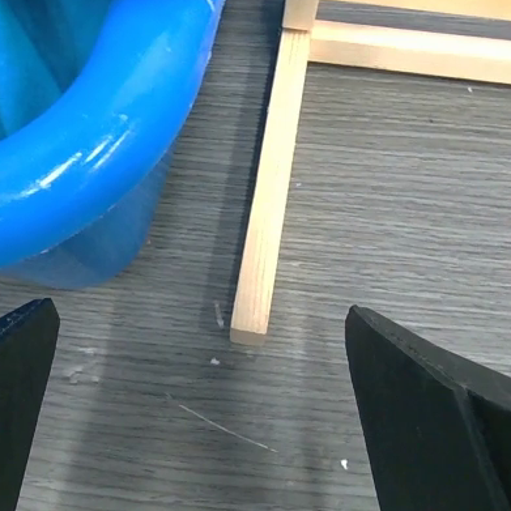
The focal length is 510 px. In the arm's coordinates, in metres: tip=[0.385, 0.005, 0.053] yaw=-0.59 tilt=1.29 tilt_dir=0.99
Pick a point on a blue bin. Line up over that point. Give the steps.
Blue bin: at (52, 205)
Going straight down, the gripper lands at: (204, 347)
Error right in the image ≈ -0.019 m
Error up in the image ≈ -0.006 m, after correcting for the viewing angle (in raw pixels, the point is above the landing spot)
Image right, in the arm's axes = (cos(yaw), sin(yaw)) = (cos(-0.59), sin(-0.59)) = (0.831, -0.556)
Image up, in the arm's axes = (-sin(yaw), cos(yaw)) = (0.556, 0.831)
Move = error right · image right + error up · image up = -0.019 · (0.831, -0.556) + (-0.006) · (0.556, 0.831) = (-0.019, 0.006) m
Goal = tip + move = (0.385, 0.005) + (-0.019, 0.006) = (0.366, 0.011) m
Length of the move = √((-0.019)² + 0.006²) = 0.01992 m
Lined up before the move (within 0.02 m)? 0.01992 < 0.02, so yes
